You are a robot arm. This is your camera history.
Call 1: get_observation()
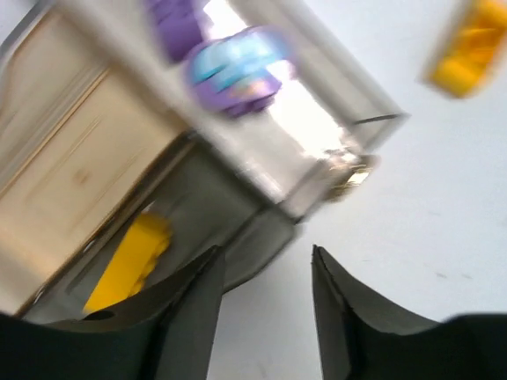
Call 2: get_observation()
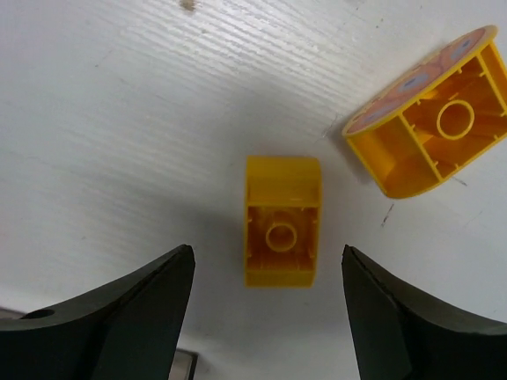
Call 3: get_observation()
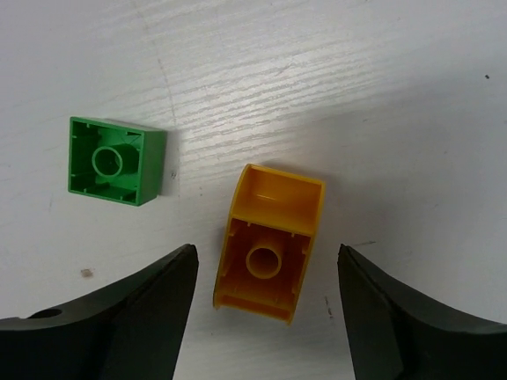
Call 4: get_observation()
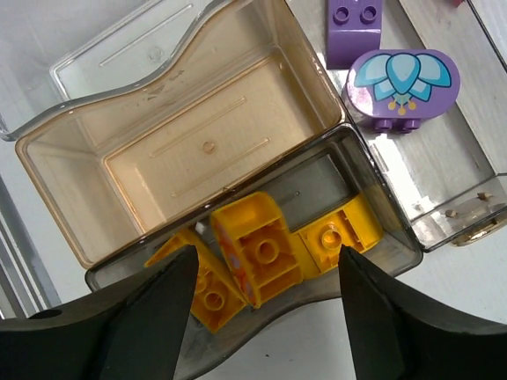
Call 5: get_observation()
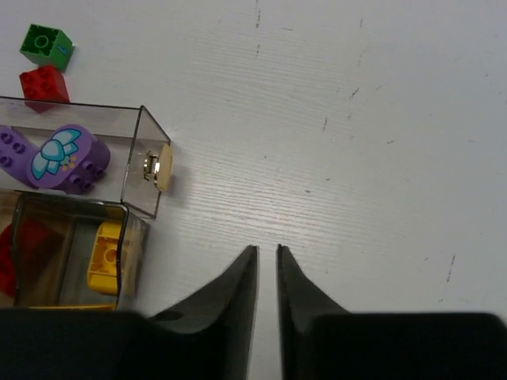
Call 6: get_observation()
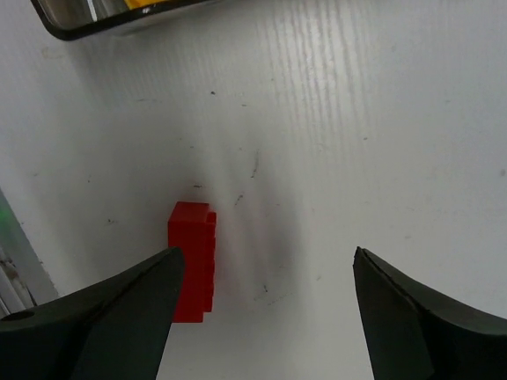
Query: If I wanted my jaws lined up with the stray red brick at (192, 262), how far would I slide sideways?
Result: Just about 42mm left.
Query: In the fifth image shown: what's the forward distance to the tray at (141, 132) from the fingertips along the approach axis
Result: Looks like 136mm.
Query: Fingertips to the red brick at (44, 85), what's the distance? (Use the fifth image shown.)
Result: Distance is 311mm.
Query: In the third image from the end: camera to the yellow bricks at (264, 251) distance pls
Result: Looks like 200mm.
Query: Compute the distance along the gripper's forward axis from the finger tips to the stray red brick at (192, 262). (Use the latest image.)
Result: Around 16mm to go.
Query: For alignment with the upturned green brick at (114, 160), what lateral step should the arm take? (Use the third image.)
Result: Probably 68mm left.
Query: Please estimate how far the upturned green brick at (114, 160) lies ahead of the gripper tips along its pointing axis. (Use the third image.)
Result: Roughly 34mm.
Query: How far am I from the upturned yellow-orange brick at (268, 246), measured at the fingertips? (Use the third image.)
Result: That's about 26mm.
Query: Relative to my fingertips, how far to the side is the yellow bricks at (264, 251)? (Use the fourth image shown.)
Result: Around 4mm left.
